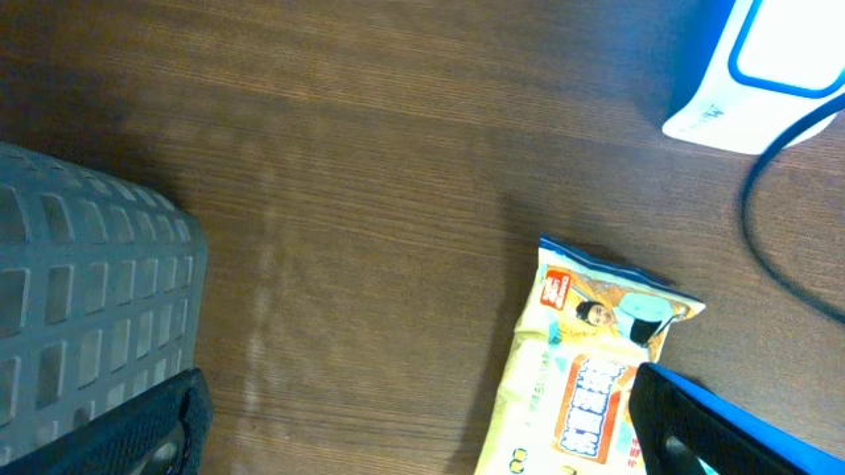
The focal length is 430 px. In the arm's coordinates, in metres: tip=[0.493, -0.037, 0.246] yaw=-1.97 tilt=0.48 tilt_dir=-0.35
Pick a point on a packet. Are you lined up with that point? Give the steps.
Packet: pixel (600, 312)
Where the gripper would land: (432, 287)
Error right in the picture ≈ 0.123 m
Error up in the picture ≈ -0.013 m
Picture right, in the arm's axes = (cos(yaw), sin(yaw)) = (cos(-1.97), sin(-1.97)) = (-0.389, -0.921)
Picture up, in the arm's axes = (-sin(yaw), cos(yaw)) = (0.921, -0.389)
Move = error right · picture right + error up · picture up = 0.123 · (-0.389, -0.921) + (-0.013) · (0.921, -0.389) = (-0.060, -0.108) m
New position = tip + move = (0.493, -0.037) + (-0.060, -0.108) = (0.433, -0.145) m
Distance to move = √((-0.060)² + (-0.108)²) = 0.124 m
Lined up (within 0.02 m)? 0.124 ≥ 0.02, so no
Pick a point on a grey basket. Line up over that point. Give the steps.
Grey basket: pixel (103, 251)
Where the gripper would land: (432, 287)
Error right in the picture ≈ -0.159 m
Error up in the picture ≈ 0.029 m
Picture right, in the arm's axes = (cos(yaw), sin(yaw)) = (cos(-1.97), sin(-1.97)) = (-0.389, -0.921)
Picture up, in the arm's axes = (-sin(yaw), cos(yaw)) = (0.921, -0.389)
Move = error right · picture right + error up · picture up = -0.159 · (-0.389, -0.921) + 0.029 · (0.921, -0.389) = (0.089, 0.135) m
New position = tip + move = (0.493, -0.037) + (0.089, 0.135) = (0.582, 0.098) m
Distance to move = √(0.089² + 0.135²) = 0.162 m
Already lined up (within 0.02 m)? 0.162 ≥ 0.02, so no
